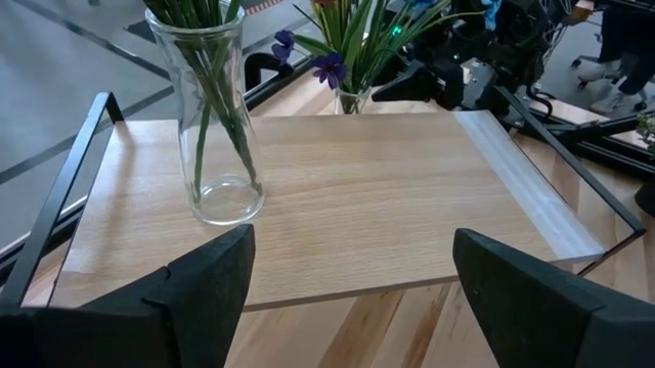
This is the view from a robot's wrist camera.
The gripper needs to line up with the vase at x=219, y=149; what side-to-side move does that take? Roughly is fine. Left: 8 cm.
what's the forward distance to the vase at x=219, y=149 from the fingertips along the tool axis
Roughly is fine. 12 cm.
